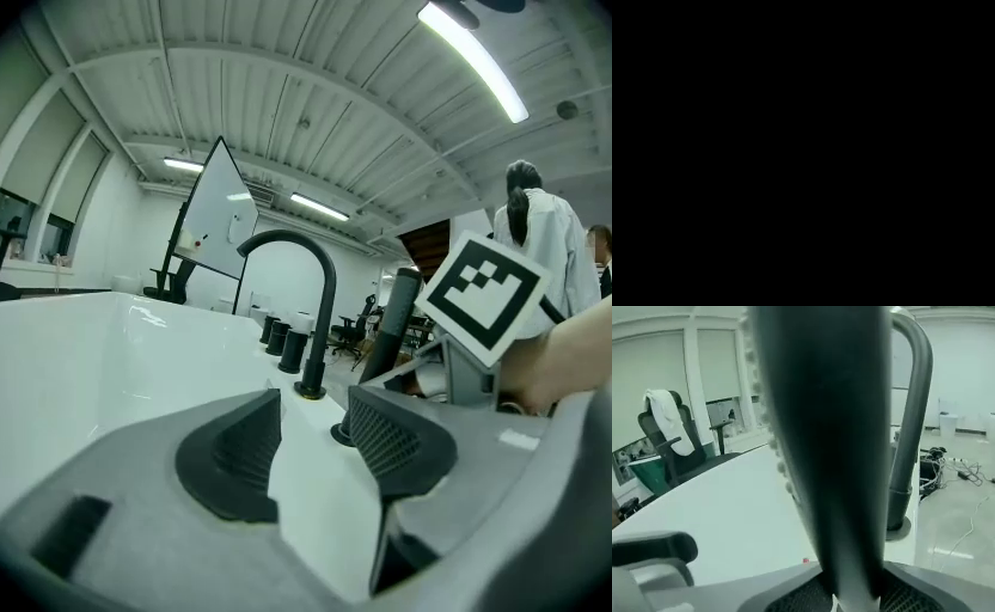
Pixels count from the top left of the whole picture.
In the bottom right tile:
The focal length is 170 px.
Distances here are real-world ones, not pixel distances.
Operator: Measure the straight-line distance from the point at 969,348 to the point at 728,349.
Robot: About 463cm.
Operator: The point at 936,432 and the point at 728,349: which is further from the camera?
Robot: The point at 728,349.
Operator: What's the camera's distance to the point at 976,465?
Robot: About 117cm.
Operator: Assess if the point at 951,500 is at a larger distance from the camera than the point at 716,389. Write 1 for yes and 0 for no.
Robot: 0
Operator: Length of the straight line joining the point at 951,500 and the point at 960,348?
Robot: About 333cm.
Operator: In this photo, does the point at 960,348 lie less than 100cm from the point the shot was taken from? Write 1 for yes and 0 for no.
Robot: 0
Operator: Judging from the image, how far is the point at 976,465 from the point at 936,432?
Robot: About 181cm.
